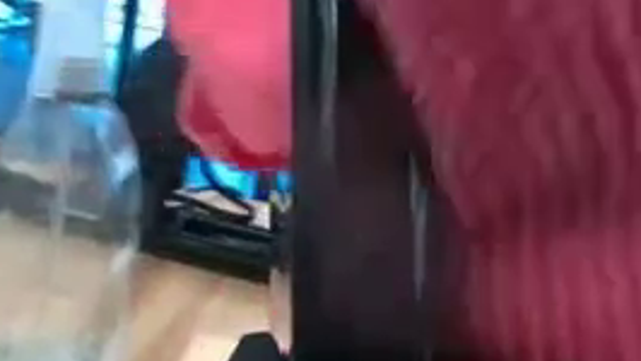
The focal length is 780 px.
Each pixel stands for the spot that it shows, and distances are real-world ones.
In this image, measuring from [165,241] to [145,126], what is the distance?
106 millimetres

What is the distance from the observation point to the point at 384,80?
0.242 ft

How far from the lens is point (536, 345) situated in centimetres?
8.0

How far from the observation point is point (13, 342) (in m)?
0.383

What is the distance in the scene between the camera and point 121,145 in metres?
0.378

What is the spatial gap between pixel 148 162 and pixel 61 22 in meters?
0.293

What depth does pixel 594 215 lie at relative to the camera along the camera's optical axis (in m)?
0.079

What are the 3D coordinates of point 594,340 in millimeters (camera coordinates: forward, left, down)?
(81, -28, 16)

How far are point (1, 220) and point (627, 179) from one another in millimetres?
342

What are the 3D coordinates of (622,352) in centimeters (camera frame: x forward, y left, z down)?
(8.2, -3.1, 1.8)

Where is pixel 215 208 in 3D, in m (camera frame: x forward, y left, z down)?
(0.696, 0.095, 0.025)

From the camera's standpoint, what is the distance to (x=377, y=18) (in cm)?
7.4

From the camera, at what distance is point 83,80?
35.4 centimetres

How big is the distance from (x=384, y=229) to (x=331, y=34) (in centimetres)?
1.9

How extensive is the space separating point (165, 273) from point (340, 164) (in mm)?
575

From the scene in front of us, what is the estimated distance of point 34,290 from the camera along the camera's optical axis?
37.5cm

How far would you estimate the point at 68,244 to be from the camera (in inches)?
14.56
